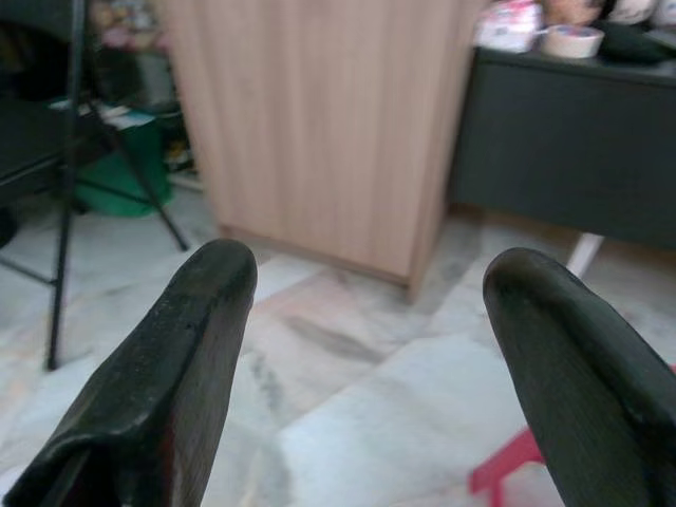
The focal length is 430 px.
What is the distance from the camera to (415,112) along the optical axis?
29.03 inches

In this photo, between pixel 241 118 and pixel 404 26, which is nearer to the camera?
pixel 404 26

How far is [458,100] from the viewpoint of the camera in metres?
0.817

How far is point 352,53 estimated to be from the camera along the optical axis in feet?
2.329

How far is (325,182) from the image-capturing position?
2.995 ft

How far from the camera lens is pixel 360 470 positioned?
76.9 centimetres

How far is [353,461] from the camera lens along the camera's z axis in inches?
30.75

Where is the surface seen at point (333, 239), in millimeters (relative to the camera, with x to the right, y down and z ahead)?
(-21, -33, 1013)

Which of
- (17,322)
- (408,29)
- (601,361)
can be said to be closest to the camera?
(601,361)

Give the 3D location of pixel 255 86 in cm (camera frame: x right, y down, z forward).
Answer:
(-16.8, -32.2, 82.6)

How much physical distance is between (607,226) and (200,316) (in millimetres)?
1027

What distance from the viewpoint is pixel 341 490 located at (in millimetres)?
743

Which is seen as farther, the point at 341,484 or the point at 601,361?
the point at 341,484

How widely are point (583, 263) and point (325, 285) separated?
0.651 metres

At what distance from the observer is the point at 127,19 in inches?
48.16

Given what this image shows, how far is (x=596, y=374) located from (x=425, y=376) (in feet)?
2.916

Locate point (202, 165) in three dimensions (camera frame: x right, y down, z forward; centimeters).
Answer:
(-33.2, -20.9, 101.8)

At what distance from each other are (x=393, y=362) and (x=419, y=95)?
0.545 metres

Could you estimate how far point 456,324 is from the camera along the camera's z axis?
100.7 cm

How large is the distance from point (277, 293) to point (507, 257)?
3.280 ft

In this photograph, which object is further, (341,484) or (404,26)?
(341,484)

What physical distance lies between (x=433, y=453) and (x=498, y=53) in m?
0.748

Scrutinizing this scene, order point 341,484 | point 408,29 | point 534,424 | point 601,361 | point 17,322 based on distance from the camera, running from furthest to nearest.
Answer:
point 17,322 → point 341,484 → point 408,29 → point 534,424 → point 601,361
